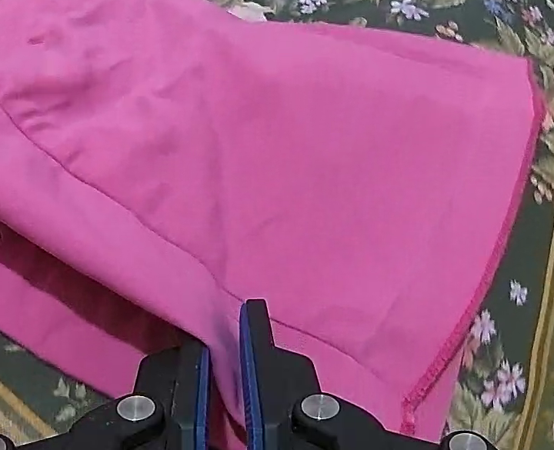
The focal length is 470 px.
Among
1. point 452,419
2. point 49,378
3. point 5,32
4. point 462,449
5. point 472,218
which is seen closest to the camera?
point 462,449

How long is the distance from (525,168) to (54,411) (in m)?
0.195

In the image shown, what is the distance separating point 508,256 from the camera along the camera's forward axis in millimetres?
189

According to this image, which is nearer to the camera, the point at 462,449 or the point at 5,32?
the point at 462,449

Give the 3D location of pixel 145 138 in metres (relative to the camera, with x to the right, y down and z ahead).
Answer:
(-0.046, -0.030, 0.160)

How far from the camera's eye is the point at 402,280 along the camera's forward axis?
5.75 inches

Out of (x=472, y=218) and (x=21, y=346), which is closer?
(x=21, y=346)

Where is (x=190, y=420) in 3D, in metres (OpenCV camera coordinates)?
(-0.014, 0.035, 0.078)

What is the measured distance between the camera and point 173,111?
0.169 metres

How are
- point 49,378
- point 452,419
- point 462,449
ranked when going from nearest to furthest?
point 462,449, point 49,378, point 452,419

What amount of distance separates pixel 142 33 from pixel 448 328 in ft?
0.574

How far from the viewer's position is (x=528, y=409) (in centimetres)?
14.8

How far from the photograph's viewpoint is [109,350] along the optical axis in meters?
0.121

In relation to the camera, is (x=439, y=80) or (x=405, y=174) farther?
(x=439, y=80)

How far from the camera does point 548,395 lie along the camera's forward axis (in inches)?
6.03

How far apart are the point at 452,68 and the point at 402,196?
0.102 metres

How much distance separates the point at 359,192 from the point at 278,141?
0.034 m

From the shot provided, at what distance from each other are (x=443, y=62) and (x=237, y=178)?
0.456 feet

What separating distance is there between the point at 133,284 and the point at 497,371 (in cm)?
13.1

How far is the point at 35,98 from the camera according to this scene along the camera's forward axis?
0.165 meters

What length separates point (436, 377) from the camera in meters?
0.134

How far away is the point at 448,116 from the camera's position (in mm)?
186

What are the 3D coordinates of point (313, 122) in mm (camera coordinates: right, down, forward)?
(14, -37, 172)
